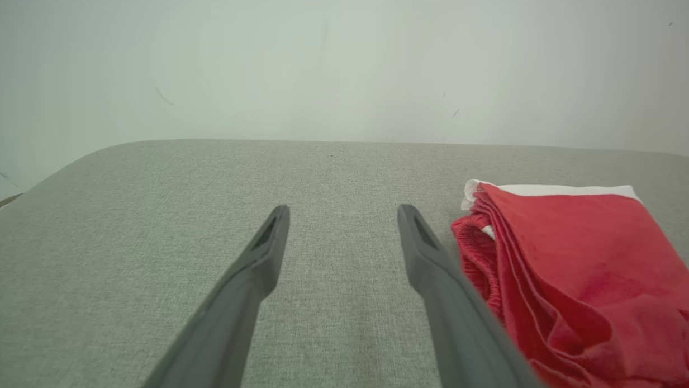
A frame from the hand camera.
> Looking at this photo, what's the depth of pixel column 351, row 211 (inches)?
About 9.7 in.
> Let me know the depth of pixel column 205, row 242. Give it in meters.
Depth: 0.213 m.
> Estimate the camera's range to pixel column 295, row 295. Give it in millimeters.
About 179 mm.
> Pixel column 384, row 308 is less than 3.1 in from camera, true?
no
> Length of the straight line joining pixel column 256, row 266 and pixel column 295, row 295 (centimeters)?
Estimated: 11.0 cm.
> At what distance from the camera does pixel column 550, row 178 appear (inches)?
Pixel column 550, row 178 sits about 12.6 in away.
